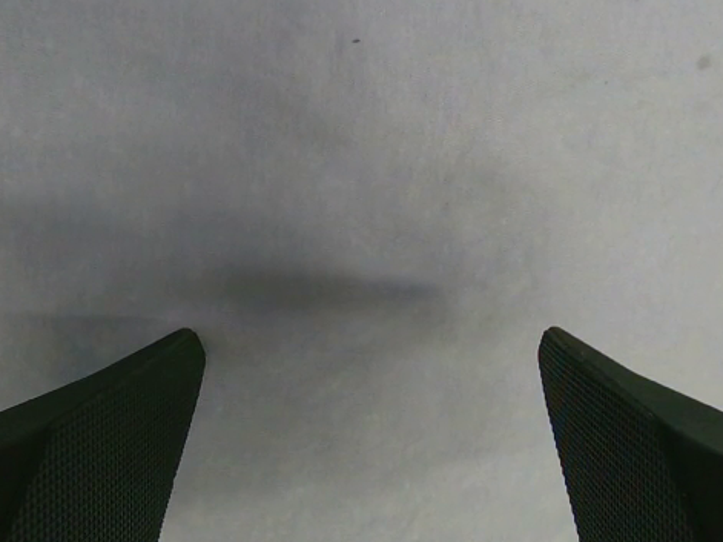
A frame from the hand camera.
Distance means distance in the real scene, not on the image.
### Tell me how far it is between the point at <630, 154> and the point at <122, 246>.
~14.9 cm

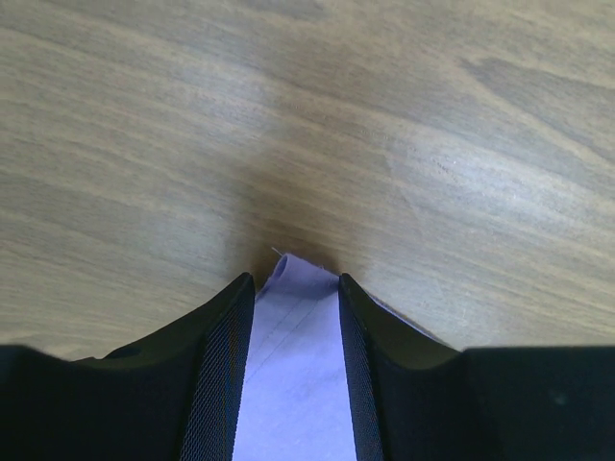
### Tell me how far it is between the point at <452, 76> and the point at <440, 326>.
~10.1 cm

